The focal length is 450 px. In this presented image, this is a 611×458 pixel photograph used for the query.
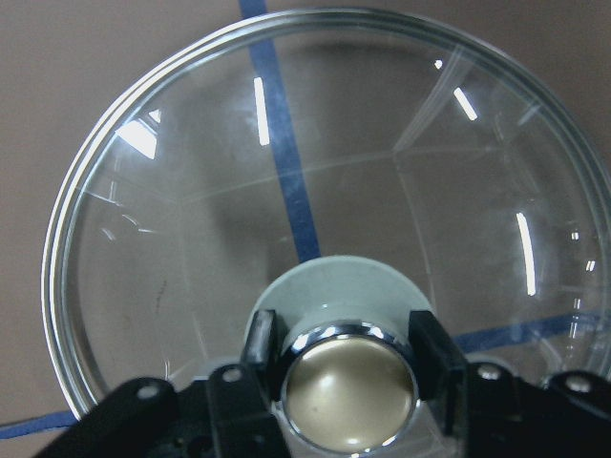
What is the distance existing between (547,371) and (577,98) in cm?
12.6

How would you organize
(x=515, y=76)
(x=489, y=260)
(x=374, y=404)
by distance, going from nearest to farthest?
(x=374, y=404) < (x=515, y=76) < (x=489, y=260)

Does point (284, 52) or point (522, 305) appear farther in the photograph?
point (522, 305)

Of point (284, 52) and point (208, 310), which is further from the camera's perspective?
point (208, 310)

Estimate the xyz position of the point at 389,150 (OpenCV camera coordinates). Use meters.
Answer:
(0.033, -0.033, 0.193)

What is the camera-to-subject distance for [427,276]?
20.6 centimetres

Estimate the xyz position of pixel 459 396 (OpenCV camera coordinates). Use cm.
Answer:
(3.4, 4.0, 10.4)

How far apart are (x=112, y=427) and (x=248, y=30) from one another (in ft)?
0.492

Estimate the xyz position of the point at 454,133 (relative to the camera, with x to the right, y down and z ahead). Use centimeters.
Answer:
(6.0, -4.0, 19.0)

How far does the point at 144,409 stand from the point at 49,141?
14.8 centimetres

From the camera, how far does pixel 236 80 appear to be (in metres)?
0.183

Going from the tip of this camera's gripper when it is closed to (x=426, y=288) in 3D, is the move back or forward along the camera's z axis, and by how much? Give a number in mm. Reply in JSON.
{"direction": "forward", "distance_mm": 48}

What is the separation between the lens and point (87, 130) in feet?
0.635

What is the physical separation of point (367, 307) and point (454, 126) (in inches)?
3.72

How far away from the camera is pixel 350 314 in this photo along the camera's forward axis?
130mm

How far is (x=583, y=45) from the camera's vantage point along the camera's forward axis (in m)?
0.184

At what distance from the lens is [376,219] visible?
0.201 m

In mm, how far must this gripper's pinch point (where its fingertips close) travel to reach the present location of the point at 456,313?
74

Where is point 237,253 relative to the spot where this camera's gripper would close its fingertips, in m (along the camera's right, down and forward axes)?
(-0.045, -0.027, 0.040)

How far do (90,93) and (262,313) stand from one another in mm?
124

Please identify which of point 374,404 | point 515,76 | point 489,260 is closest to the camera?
point 374,404

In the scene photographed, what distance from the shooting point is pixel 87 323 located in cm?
20.6

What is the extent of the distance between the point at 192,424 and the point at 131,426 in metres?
0.014

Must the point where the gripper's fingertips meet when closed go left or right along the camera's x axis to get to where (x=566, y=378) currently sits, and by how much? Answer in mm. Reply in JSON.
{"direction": "right", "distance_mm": 48}

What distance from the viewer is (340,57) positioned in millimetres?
184

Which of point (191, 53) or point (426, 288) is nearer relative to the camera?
point (191, 53)

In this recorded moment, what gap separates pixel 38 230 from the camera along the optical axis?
0.203 meters
